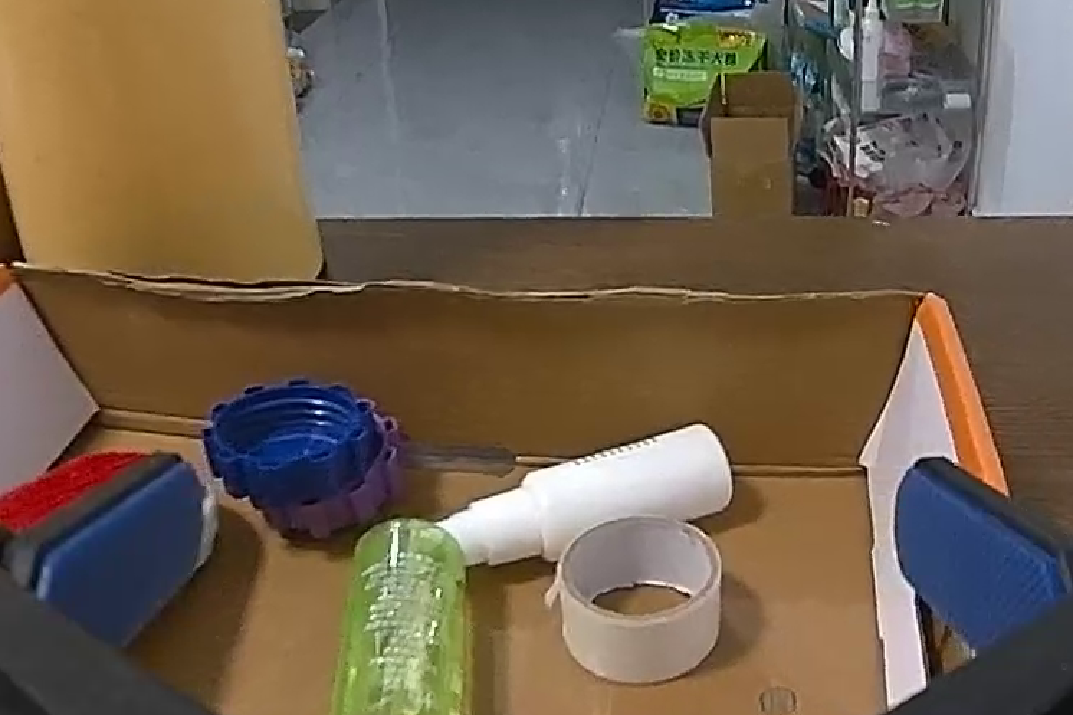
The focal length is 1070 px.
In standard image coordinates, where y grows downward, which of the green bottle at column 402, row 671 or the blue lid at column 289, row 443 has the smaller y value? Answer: the blue lid
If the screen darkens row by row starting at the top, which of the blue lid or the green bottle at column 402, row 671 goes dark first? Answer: the blue lid
